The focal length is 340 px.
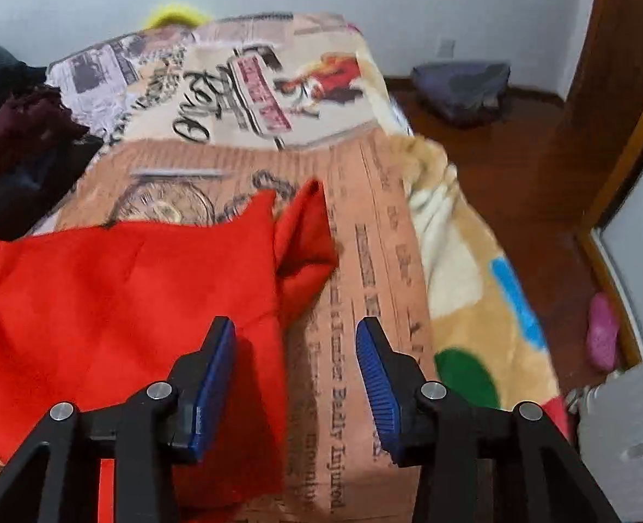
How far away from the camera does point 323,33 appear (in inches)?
23.50

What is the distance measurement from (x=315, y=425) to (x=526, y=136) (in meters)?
1.644

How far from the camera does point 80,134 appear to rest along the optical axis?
378mm

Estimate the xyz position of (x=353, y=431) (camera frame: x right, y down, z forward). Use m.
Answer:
(0.019, 0.092, 0.165)

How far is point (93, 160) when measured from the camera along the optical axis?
0.386 meters

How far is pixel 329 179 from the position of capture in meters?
0.320

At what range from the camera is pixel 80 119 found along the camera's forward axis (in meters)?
0.477

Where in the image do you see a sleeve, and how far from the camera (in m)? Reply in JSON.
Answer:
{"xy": [304, 238], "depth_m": 0.213}

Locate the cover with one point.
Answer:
(352, 374)

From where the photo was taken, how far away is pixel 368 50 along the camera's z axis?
612 mm

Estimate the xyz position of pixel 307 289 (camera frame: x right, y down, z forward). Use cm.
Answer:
(-0.9, 1.8, 21.2)

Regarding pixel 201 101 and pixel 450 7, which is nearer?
pixel 201 101

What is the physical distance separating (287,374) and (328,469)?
60mm

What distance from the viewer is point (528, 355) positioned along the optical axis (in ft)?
0.751

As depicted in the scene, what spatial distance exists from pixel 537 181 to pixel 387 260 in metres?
1.259

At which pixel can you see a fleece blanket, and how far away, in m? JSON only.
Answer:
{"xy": [477, 298], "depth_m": 0.256}

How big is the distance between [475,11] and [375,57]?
1.869 ft

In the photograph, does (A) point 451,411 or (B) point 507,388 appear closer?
(A) point 451,411

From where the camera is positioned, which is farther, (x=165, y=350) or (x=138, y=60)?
(x=138, y=60)

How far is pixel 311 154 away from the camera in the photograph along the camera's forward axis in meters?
0.408
